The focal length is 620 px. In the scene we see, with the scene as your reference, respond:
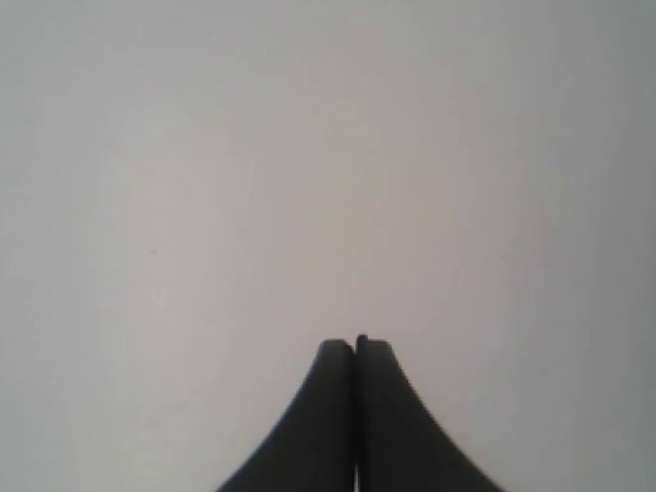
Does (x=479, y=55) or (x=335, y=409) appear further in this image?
(x=479, y=55)

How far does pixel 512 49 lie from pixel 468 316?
146mm

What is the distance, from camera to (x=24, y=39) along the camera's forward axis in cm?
34.3

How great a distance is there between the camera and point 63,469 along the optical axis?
0.339 meters

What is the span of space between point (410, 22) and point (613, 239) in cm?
15.9

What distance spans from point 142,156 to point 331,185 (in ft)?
0.341

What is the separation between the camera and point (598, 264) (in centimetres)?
32.8

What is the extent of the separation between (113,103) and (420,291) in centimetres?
19.5

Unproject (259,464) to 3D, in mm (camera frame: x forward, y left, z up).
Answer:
(77, 8, -26)

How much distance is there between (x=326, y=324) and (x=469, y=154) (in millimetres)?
119

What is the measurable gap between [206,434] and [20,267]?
0.438 feet

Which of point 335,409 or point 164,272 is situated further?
point 164,272

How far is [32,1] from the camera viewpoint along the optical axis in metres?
0.342

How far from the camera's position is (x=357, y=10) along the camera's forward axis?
335mm

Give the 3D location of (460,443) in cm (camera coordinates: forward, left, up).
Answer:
(33.0, -7.0, -10.3)

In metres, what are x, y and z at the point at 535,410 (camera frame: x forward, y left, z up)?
(0.329, -0.109, -0.086)

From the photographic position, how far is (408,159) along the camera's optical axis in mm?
333

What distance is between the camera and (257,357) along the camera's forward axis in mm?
335

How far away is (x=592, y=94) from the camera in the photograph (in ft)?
1.079

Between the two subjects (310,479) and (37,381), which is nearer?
(310,479)

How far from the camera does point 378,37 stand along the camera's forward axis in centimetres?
33.4
